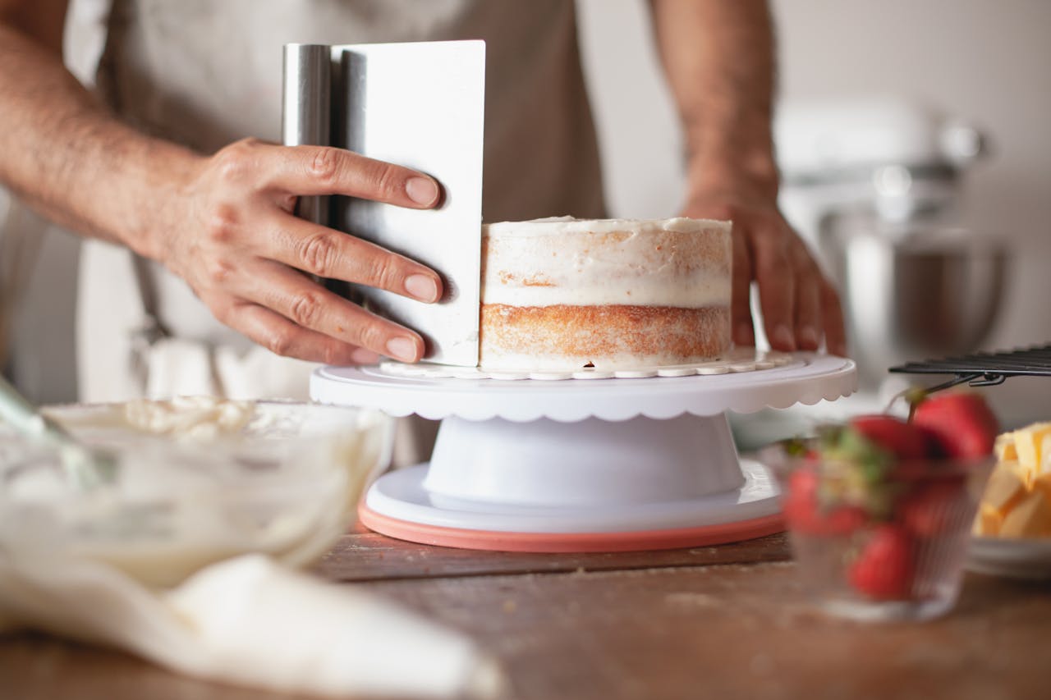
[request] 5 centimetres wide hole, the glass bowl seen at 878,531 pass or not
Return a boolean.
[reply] False
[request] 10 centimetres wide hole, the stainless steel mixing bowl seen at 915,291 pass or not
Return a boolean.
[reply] False
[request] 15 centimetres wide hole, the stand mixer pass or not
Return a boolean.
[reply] False
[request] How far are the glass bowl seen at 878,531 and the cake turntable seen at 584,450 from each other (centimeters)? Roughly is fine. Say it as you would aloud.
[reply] Twenty-three centimetres.
